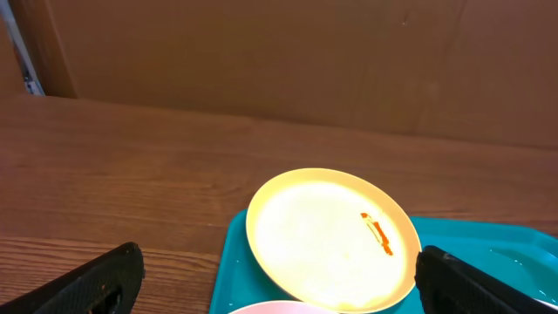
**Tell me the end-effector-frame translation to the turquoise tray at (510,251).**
right: 11.0in, down: 7.1in and forward: 7.3in

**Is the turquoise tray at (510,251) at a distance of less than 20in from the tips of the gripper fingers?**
yes

